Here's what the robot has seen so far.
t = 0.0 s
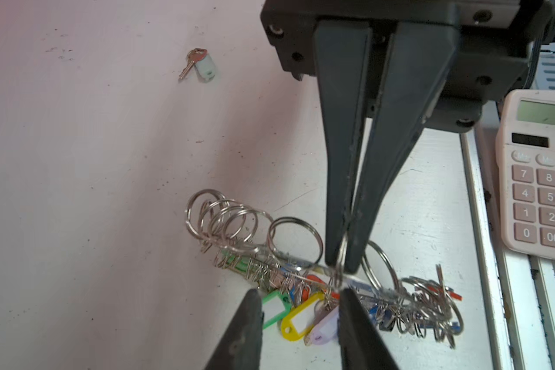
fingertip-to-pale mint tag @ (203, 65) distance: 34.6 centimetres
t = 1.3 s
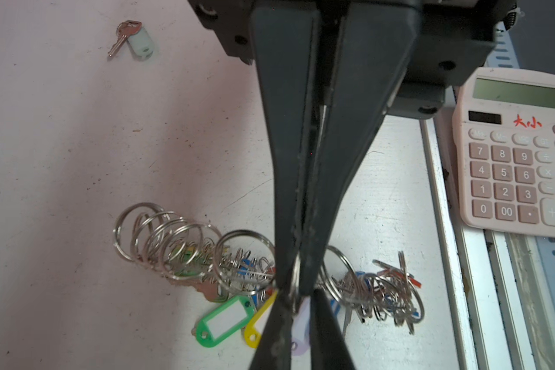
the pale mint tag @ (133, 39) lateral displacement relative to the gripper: Left by 18.7 centimetres
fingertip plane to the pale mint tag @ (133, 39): 28.0 centimetres
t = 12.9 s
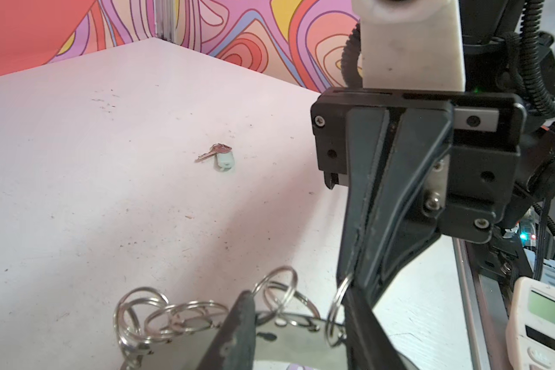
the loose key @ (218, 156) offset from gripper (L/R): Left by 11.0 centimetres
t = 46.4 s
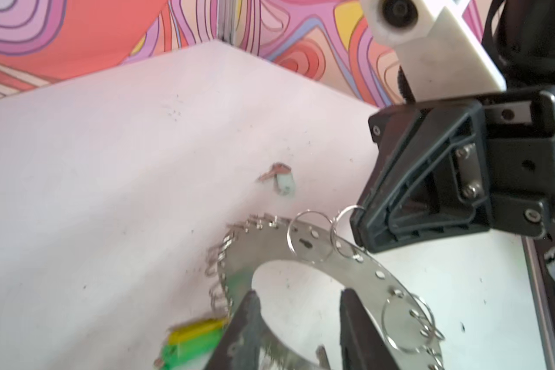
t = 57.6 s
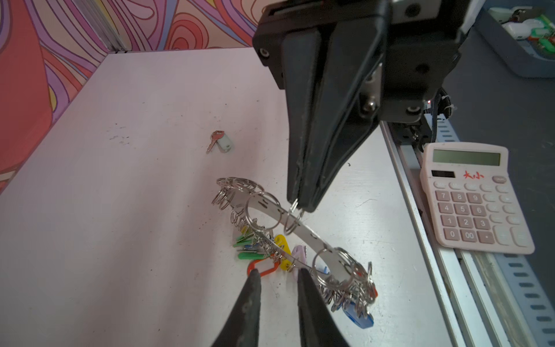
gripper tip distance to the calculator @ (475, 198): 34.0 centimetres
